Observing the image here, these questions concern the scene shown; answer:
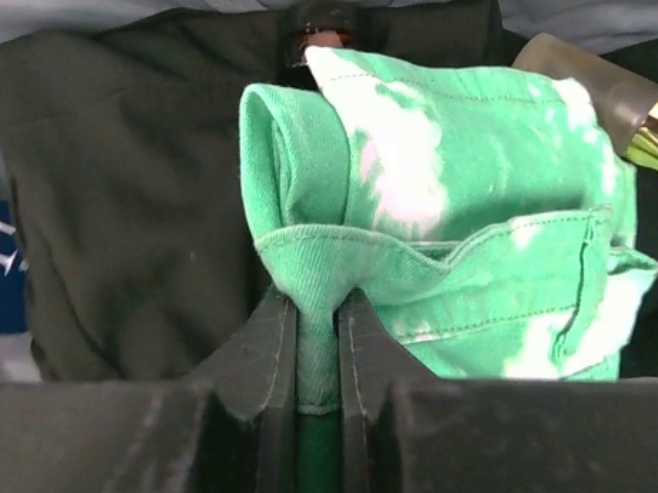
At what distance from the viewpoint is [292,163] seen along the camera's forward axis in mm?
133

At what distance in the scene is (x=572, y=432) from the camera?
0.033 metres

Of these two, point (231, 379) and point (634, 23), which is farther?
point (634, 23)

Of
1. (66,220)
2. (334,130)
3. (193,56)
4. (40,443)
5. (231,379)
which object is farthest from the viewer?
(193,56)

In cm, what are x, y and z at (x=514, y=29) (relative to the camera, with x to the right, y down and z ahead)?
(9.3, -11.0, 27.5)

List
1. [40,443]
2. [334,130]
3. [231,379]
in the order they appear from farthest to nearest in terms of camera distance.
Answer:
[334,130]
[231,379]
[40,443]

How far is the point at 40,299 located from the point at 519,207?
0.192 m

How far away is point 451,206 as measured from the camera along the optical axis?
163mm

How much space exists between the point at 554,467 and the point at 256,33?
0.267 m

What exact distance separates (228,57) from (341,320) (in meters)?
0.191

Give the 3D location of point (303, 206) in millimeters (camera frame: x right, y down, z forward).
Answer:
(-6, -10, 135)

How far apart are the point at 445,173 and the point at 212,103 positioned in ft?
0.440

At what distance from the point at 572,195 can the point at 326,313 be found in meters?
0.112

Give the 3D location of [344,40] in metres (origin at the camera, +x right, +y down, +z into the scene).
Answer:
(0.007, -0.094, 0.251)

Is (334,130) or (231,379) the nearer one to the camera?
(231,379)

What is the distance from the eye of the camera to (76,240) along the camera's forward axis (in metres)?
0.224

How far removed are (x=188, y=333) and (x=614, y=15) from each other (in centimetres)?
23.5

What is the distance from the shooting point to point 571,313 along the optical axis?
0.174 meters

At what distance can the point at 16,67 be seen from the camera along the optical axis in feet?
0.776

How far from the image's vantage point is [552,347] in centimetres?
17.1

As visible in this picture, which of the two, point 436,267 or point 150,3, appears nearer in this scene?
point 436,267

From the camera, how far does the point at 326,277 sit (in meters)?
0.121

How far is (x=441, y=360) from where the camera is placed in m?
0.154
